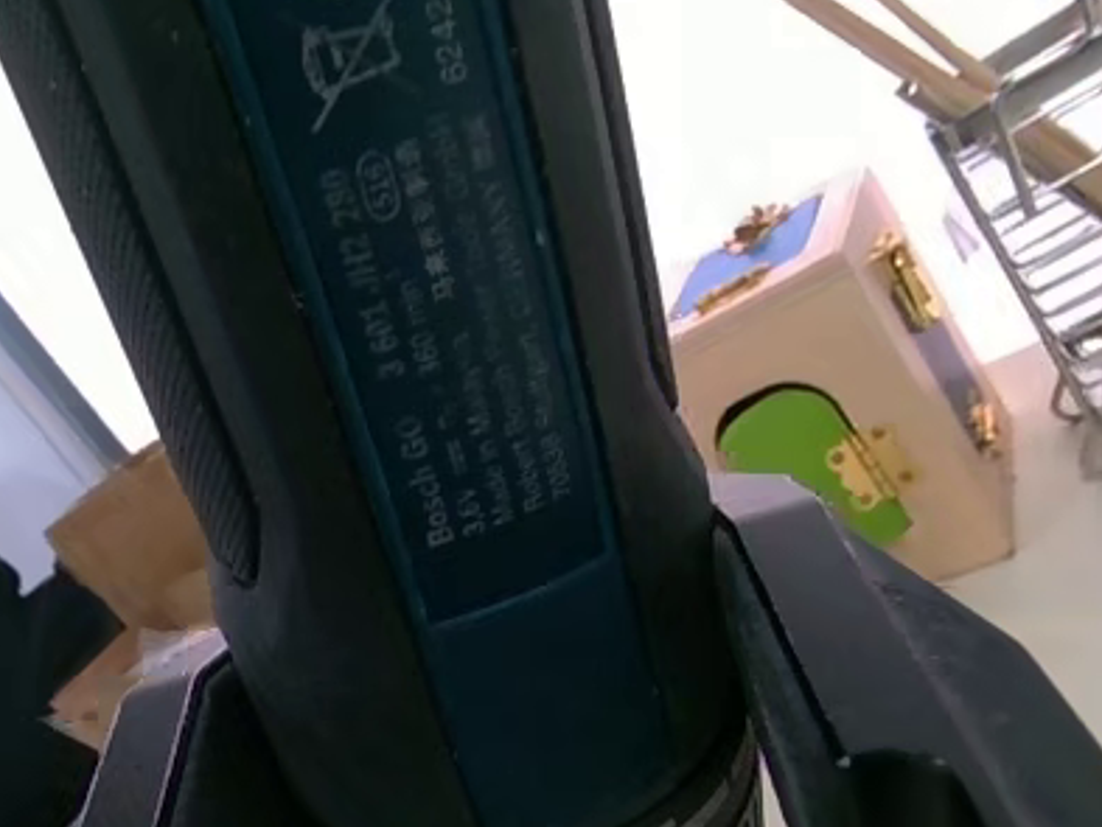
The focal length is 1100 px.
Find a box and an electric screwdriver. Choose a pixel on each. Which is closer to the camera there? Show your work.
Box: at (825, 371), depth ≈ 37.8 cm
Electric screwdriver: at (321, 93), depth ≈ 5.6 cm
Depths: 5.6 < 37.8
Answer: electric screwdriver
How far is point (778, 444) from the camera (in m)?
0.390
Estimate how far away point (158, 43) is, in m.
0.055
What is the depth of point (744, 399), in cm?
38.6
